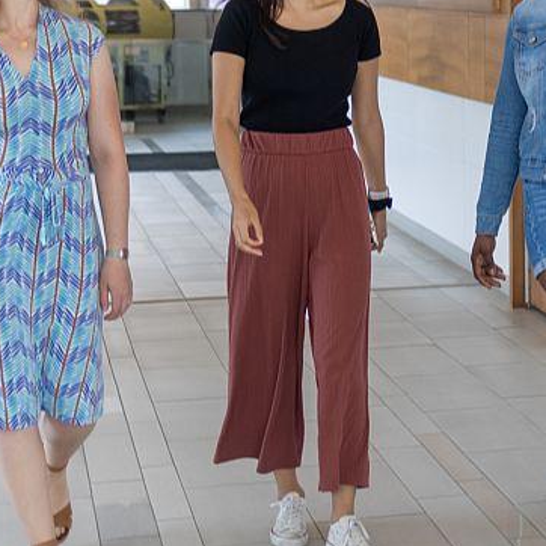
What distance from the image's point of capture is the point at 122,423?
494cm

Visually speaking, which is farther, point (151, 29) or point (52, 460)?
point (151, 29)

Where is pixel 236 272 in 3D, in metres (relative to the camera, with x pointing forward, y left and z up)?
(3.68, 0.09, 0.00)

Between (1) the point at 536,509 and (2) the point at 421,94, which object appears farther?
(2) the point at 421,94

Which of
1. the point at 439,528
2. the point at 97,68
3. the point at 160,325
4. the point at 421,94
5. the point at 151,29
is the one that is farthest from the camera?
the point at 151,29

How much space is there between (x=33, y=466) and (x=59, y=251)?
1.55 ft

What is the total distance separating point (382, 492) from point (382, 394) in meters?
1.08

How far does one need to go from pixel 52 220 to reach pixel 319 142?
0.69 metres

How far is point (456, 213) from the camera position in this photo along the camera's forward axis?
7.73m

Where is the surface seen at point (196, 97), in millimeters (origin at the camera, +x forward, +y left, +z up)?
(14811, 743, 1715)

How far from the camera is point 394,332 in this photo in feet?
20.4

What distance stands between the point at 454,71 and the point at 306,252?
386 centimetres

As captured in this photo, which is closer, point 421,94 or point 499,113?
point 499,113

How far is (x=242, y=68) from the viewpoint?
3520 millimetres

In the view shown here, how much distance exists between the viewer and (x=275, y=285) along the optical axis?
3.62m

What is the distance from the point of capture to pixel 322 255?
11.7 ft

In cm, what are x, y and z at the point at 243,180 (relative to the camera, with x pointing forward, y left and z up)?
(358, 7, 22)

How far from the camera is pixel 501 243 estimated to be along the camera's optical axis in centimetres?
695

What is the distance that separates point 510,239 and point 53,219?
377cm

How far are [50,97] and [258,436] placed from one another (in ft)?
3.47

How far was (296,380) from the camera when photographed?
3.73m

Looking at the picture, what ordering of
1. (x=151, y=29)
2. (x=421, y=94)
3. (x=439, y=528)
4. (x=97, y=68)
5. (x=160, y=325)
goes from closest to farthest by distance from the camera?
(x=97, y=68) < (x=439, y=528) < (x=160, y=325) < (x=421, y=94) < (x=151, y=29)

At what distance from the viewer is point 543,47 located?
3.55 m
